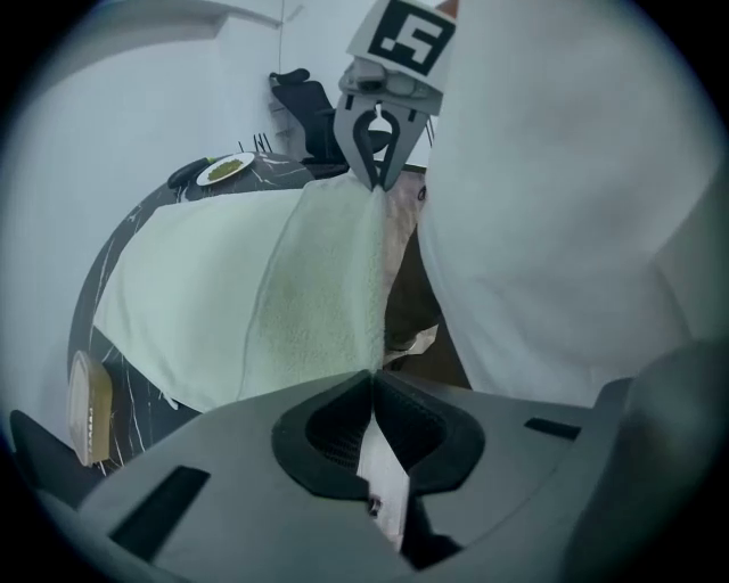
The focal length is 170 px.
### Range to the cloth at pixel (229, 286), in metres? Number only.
0.163

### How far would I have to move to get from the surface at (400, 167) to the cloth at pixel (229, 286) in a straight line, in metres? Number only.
0.234

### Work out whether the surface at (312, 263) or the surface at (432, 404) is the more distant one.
surface at (312, 263)

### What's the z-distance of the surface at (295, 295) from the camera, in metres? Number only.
0.151

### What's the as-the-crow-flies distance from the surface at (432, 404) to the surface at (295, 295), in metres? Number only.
0.136

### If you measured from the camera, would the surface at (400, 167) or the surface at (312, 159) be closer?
surface at (400, 167)

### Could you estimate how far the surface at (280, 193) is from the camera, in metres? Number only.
0.228

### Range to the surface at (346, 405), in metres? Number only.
0.078

